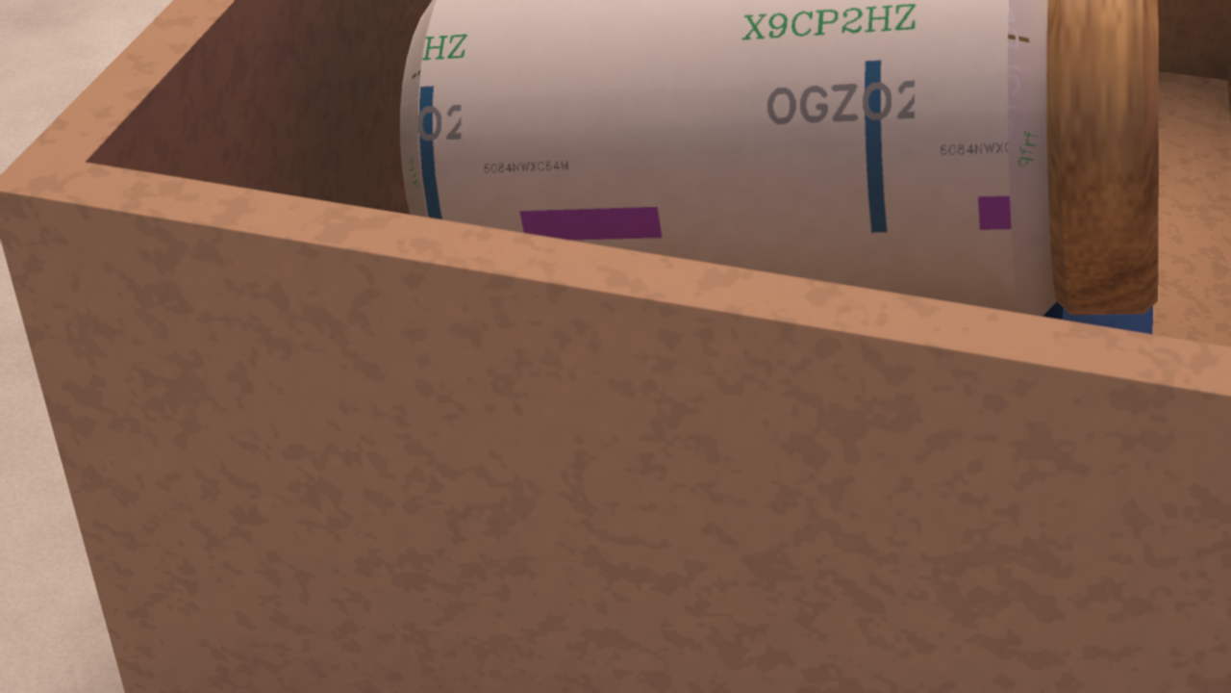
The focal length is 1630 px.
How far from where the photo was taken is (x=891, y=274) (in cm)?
24.3

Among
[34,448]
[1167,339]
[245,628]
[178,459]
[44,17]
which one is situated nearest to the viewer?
[1167,339]

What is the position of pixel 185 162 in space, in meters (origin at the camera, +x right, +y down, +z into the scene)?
(-0.063, -0.027, 0.239)

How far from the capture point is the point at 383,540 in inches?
9.01

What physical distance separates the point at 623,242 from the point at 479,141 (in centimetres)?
2.7

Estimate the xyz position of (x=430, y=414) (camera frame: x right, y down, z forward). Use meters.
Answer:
(-0.024, 0.009, 0.211)

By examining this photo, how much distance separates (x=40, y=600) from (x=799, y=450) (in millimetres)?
177

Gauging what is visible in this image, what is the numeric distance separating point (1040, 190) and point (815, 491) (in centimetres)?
6.2

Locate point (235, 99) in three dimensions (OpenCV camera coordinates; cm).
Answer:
(-5.9, -3.8, 25.1)

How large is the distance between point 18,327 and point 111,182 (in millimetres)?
183

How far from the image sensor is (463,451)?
0.214m

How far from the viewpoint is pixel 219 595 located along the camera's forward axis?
246 millimetres

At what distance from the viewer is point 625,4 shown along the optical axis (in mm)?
249

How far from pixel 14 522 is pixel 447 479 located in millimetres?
147

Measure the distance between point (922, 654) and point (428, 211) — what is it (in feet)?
0.337

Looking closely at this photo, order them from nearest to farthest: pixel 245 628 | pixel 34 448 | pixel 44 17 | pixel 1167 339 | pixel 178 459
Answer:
pixel 1167 339, pixel 178 459, pixel 245 628, pixel 34 448, pixel 44 17

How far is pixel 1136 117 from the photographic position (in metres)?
0.224

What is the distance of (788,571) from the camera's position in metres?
0.213

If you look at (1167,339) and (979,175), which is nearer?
(1167,339)

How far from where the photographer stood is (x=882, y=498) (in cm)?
20.1

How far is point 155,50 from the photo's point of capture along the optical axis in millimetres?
233

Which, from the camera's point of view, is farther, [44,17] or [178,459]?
[44,17]

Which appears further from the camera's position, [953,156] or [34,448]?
[34,448]
